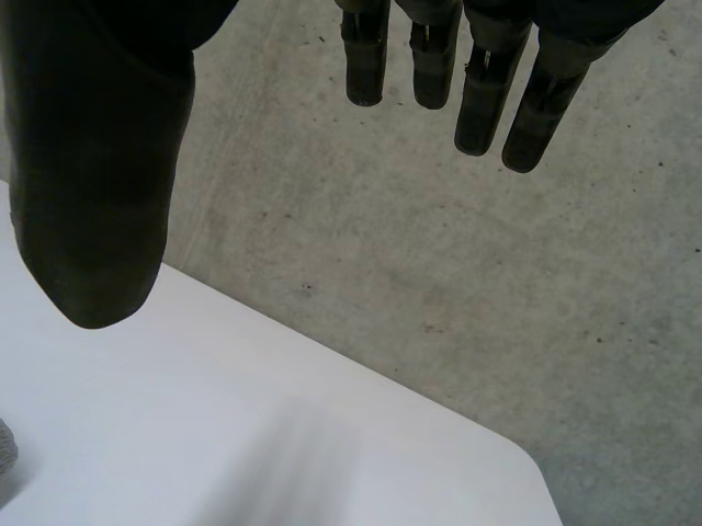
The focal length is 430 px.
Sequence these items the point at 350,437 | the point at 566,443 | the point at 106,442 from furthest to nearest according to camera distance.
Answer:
the point at 566,443
the point at 350,437
the point at 106,442

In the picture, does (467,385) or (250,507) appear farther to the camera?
(467,385)

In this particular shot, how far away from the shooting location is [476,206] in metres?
0.635

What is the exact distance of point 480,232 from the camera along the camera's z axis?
641 mm

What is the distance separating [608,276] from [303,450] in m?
0.491

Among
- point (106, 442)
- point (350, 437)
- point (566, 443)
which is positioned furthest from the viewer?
point (566, 443)

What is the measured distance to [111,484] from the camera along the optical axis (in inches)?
13.03

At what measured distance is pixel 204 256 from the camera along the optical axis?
0.719 meters

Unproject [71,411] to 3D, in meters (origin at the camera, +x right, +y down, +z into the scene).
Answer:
(-0.242, 0.134, 0.376)

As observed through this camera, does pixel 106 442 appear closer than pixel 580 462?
Yes

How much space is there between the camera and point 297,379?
1.913ft

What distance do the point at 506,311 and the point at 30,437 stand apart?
1.938ft

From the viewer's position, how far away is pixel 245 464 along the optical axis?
40.9 centimetres

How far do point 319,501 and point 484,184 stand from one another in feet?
1.516

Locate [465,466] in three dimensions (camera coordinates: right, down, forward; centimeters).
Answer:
(15.6, 27.2, 56.5)

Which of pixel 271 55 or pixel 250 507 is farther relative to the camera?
pixel 271 55

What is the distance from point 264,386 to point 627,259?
535 mm

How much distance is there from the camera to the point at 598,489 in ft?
2.259

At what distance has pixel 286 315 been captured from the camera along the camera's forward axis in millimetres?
716

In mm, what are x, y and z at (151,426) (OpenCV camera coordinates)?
(-181, 156, 399)

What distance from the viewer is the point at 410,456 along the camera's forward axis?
1.750 ft

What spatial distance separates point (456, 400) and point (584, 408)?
19.4cm

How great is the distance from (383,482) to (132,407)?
0.270 metres
